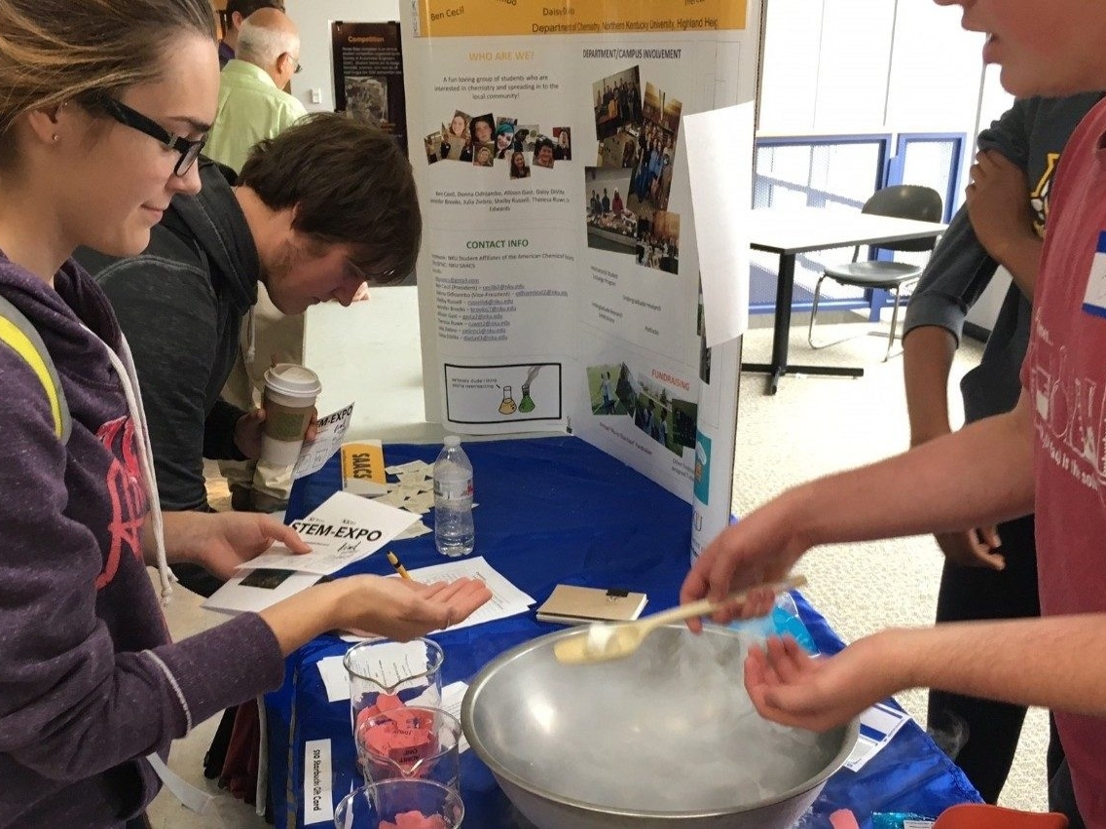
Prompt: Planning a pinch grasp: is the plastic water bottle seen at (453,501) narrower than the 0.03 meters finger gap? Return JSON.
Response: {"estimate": false}

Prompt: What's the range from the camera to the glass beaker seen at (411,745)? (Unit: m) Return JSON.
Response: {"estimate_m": 1.56}

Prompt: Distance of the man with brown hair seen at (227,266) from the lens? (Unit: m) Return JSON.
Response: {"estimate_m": 2.01}

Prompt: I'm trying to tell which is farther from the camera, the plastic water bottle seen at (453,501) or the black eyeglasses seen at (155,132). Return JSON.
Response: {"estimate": "plastic water bottle"}

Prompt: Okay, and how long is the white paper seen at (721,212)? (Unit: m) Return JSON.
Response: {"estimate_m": 0.31}

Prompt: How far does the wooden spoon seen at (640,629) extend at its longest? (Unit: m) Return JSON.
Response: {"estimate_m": 0.29}

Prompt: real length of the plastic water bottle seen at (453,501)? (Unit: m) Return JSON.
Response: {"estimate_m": 0.19}

